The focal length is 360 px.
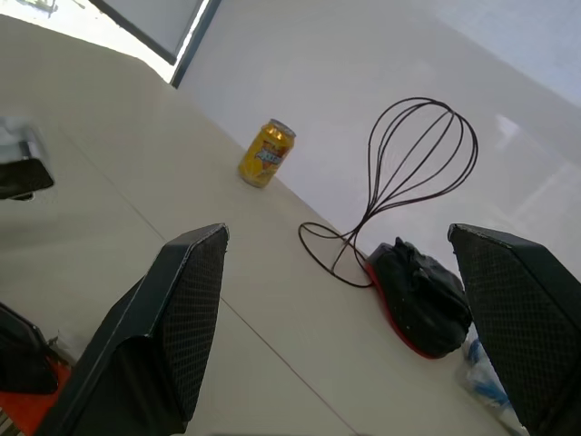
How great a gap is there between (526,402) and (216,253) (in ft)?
0.24

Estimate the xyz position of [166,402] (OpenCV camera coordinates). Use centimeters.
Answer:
(-2.2, 3.4, 6.6)

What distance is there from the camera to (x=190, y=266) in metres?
0.07

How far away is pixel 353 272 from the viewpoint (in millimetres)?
632

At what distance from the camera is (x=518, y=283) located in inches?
2.82

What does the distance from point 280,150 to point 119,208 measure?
1.023 ft

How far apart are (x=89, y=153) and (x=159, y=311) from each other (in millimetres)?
450

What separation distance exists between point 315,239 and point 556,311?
0.59m

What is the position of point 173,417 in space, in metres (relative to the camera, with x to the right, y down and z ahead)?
(-0.021, 0.038, 0.068)

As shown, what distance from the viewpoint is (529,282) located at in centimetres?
6.8

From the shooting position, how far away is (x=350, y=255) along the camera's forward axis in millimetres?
684

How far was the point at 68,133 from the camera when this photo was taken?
1.452 feet

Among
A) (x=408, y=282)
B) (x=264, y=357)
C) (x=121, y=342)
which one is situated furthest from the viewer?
(x=408, y=282)

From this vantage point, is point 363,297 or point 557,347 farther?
point 363,297

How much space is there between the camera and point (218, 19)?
102.0 cm

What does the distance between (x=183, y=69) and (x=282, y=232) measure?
74.9 cm

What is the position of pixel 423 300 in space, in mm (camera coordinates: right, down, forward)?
(206, 123, 534)

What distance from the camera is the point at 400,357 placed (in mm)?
496

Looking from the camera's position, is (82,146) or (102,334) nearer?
(102,334)

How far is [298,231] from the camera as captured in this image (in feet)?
2.10

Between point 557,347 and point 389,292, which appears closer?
point 557,347

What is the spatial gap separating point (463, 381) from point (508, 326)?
21.82 inches

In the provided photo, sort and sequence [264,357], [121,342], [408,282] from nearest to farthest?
[121,342]
[264,357]
[408,282]
